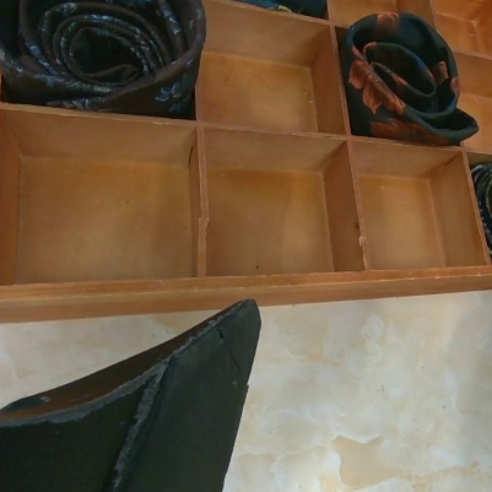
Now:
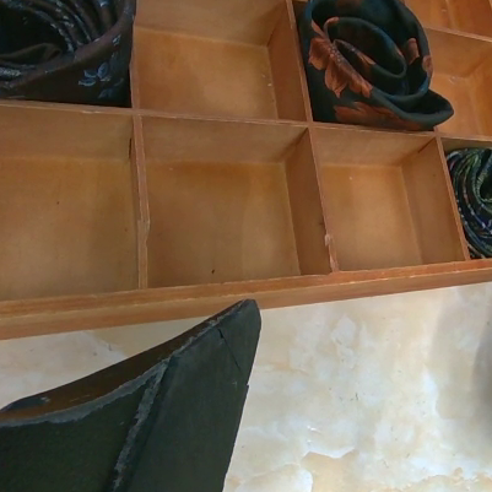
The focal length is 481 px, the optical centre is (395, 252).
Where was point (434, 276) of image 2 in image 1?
[458, 278]
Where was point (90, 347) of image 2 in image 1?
[150, 329]
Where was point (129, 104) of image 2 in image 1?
[194, 117]
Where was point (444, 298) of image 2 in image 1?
[467, 302]
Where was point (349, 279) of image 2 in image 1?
[379, 277]
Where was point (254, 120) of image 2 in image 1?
[299, 133]
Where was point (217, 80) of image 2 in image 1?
[265, 97]
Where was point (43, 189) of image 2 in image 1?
[115, 190]
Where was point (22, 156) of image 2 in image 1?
[100, 161]
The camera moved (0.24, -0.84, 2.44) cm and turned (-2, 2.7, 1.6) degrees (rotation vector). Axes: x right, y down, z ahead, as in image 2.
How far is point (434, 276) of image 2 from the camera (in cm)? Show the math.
In image 1: (458, 278)
Lens distortion: small
Without the rotation = (458, 278) rotated by (2, -2.7, -1.6) degrees = (435, 260)
Disparity in y = 260 − 276 = -16 px
Pixels from centre = 260 − 252 = 8 px
Depth = (focal length × move down − pixels from centre × move ahead) ÷ disparity = (481 × (-0.84) − 8 × 2.44) ÷ (-16) = (-404.04 − 19.52) ÷ (-16) = -423.56 ÷ (-16) = 26.5 cm
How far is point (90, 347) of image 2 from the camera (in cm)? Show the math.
In image 1: (150, 329)
Lens distortion: small
Without the rotation = (150, 329) rotated by (2, -2.7, -1.6) degrees = (124, 321)
Disparity in x = 124 − 90 = 34 px
Pixels from centre = 124 − 395 = -271 px
Depth = (focal length × move right − pixels from centre × move ahead) ÷ disparity = (481 × 0.24 − (-271) × 2.44) ÷ 34 = (115.44 − (-661.24)) ÷ 34 = 776.68 ÷ 34 = 22.8 cm
